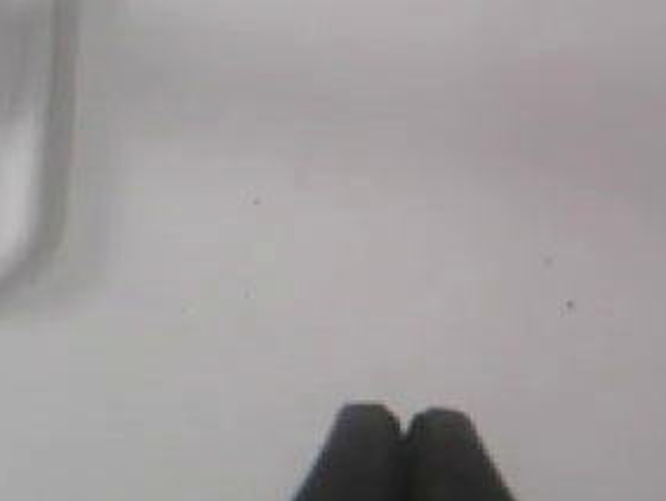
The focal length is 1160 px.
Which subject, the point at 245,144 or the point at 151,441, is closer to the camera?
the point at 151,441

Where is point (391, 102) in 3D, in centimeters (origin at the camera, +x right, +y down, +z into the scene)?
(2.5, -6.3, 48.8)

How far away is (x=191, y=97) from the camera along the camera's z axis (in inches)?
18.85

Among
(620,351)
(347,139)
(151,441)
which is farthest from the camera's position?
(347,139)

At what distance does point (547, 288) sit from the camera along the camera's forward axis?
0.46m

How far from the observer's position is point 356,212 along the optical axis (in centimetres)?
46.2

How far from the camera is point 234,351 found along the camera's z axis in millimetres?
429

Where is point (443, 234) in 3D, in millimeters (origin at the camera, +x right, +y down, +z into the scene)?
(44, -7, 462)

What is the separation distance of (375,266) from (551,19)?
6.08 inches

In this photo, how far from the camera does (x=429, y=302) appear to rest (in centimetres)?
44.7

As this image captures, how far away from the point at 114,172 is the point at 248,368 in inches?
3.81

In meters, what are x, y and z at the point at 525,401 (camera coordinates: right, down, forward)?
(0.072, 0.056, 0.432)

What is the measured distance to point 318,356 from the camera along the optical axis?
1.417 feet

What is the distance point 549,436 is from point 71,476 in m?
0.17

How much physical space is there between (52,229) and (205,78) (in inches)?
3.58

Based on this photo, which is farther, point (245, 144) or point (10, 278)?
point (245, 144)

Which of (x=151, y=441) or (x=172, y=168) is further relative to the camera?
(x=172, y=168)

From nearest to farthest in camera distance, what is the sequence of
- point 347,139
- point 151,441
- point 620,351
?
point 151,441 → point 620,351 → point 347,139

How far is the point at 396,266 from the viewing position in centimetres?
45.3

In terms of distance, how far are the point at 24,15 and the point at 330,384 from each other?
202mm

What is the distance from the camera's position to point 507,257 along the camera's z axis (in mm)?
459

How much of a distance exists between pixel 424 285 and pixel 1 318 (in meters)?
0.16

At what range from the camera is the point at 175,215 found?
1.486 feet
